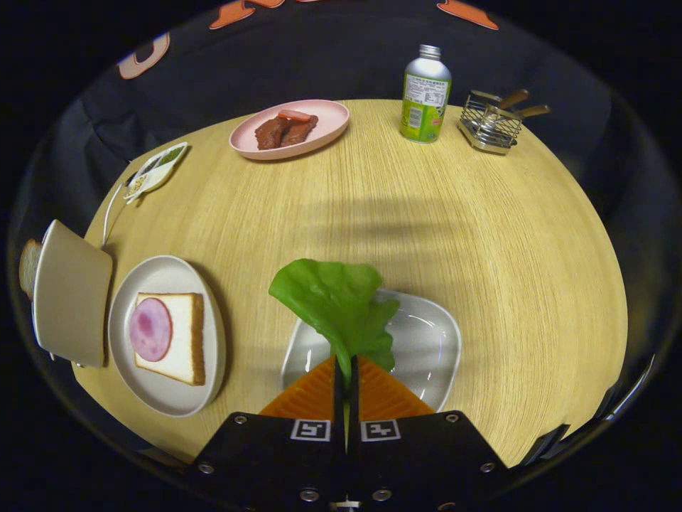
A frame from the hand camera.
Of the round light wooden table seen at <491, 284> and the white shallow tray seen at <430, 348>, nearest the camera position is the white shallow tray.
Of the spot at <222, 307> and the spot at <180, 251>, nearest the camera position is the spot at <222, 307>.
Of the spot at <258, 141> and the spot at <504, 299>, nearest the camera position is the spot at <504, 299>.
Of the spot at <368, 185> and the spot at <462, 278>, nearest the camera position is the spot at <462, 278>.
